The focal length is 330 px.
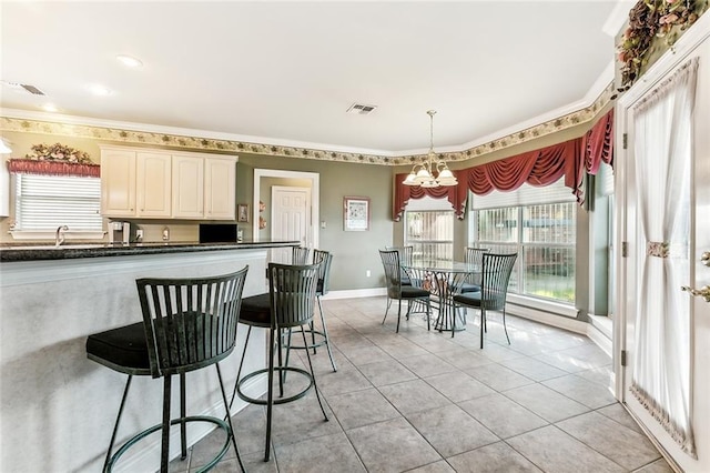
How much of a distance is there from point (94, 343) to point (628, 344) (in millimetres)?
3067

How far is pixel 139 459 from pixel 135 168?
406cm

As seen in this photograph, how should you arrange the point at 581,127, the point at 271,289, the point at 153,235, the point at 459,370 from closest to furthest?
the point at 271,289 → the point at 459,370 → the point at 581,127 → the point at 153,235

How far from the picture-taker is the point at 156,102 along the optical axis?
3928 mm

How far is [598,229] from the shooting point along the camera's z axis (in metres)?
3.77

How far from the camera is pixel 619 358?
7.63ft

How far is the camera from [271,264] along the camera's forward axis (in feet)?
5.88

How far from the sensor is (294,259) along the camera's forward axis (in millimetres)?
3400

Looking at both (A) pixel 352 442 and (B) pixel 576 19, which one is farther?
(B) pixel 576 19

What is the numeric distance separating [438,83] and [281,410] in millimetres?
3276

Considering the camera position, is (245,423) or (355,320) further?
(355,320)

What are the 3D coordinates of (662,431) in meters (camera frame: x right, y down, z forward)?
(1.67, 1.06, 1.79)

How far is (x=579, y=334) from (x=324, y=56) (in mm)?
4091

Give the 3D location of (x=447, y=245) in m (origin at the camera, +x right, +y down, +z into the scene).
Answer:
(1.66, 0.17, 5.92)

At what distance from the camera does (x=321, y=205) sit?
580 cm

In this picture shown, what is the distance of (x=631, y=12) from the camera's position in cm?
204

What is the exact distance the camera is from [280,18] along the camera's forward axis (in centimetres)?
240

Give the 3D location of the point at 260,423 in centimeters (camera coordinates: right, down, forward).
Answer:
(-60, 118, 208)

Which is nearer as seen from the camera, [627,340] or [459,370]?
[627,340]

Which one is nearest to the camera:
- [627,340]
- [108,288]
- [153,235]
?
[108,288]

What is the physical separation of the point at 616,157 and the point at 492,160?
9.28 feet

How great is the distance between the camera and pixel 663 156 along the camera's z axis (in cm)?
186

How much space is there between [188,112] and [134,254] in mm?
3423
